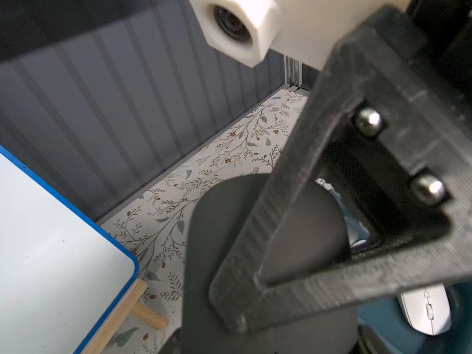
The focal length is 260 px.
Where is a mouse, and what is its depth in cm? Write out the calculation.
Location: (421, 314)
Edge pixels: (405, 317), (449, 306)
Span in the image = sqrt((449 - 405)^2 + (317 - 306)^2) = 45 px
Real span: about 5.9 cm
Depth = focal length * real span / span in the image = 260 * 5.9 / 45 = 34.1 cm
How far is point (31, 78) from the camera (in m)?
0.38
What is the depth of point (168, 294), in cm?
40.2
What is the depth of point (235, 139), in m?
0.64
